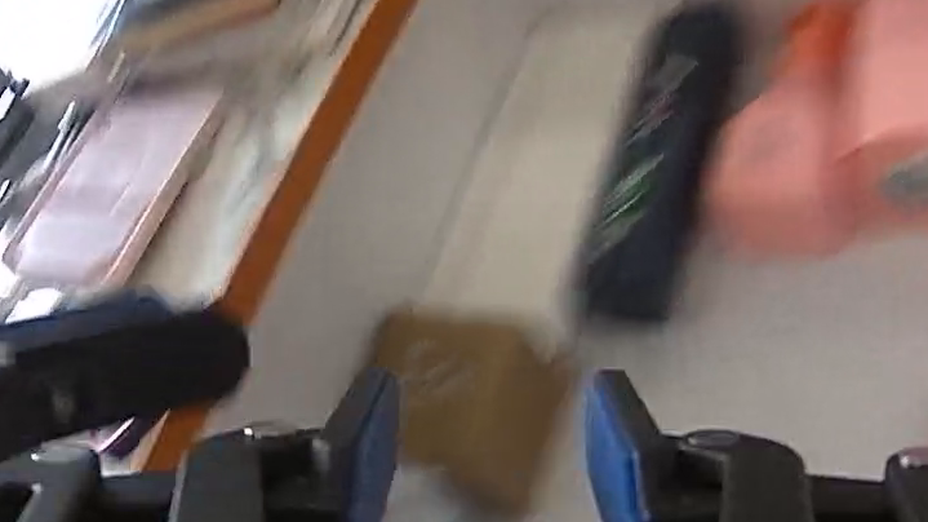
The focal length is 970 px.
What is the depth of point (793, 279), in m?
0.315
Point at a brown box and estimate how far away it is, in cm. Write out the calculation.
Location: (485, 397)
Edge pixels: (436, 468), (487, 320)
Apparent size = sqrt((487 - 436)^2 + (468 - 320)^2) = 157 px
Actual size ≈ 5.0 cm
Depth = focal length * actual size / apparent size = 970 * 5.0 / 157 = 30.9 cm
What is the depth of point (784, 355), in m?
0.300
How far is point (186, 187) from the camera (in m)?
0.516
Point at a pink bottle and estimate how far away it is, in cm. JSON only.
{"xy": [915, 88], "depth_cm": 28.6}
